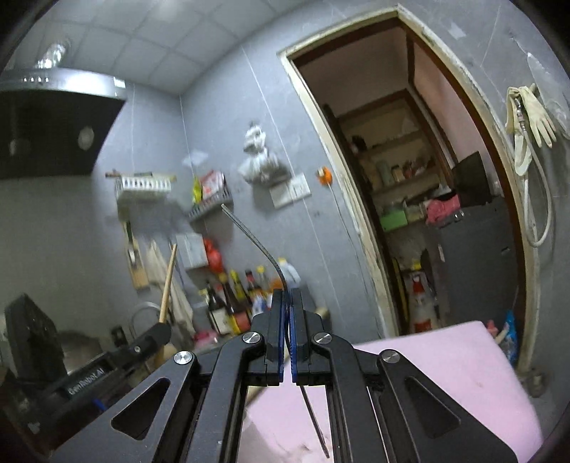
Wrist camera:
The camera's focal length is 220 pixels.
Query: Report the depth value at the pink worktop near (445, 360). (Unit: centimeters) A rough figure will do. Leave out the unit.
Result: 26
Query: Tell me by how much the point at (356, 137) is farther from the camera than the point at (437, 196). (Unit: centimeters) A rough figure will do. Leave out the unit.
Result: 36
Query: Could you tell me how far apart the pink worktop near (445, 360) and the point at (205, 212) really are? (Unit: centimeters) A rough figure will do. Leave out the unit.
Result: 106
